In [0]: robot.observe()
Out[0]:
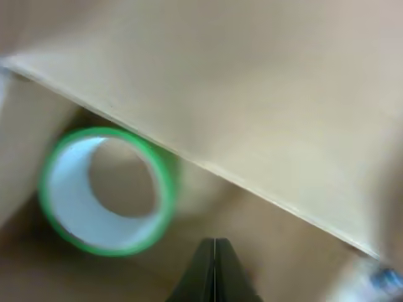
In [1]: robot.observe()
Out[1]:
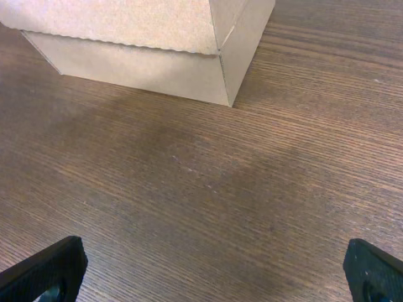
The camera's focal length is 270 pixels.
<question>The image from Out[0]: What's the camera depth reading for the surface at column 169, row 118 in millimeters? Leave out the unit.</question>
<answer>122</answer>
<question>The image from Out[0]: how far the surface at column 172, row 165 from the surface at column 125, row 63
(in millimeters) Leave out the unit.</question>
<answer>101</answer>
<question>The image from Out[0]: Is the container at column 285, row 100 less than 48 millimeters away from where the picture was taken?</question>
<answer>No.</answer>
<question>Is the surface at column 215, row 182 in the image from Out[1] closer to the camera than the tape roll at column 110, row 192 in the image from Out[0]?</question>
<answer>Yes.</answer>
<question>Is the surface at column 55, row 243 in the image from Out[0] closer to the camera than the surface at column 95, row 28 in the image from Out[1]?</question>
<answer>No.</answer>
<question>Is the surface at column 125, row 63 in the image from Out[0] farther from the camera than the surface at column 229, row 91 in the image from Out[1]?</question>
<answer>No.</answer>
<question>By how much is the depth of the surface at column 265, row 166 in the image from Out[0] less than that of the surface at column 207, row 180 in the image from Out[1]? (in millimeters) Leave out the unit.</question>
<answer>80</answer>
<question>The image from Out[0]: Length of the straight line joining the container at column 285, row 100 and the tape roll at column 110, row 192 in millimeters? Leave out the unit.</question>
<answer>178</answer>
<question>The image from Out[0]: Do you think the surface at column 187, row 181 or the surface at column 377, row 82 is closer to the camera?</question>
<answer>surface at column 377, row 82</answer>
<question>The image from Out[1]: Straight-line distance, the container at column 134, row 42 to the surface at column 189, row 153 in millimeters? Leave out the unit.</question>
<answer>90</answer>
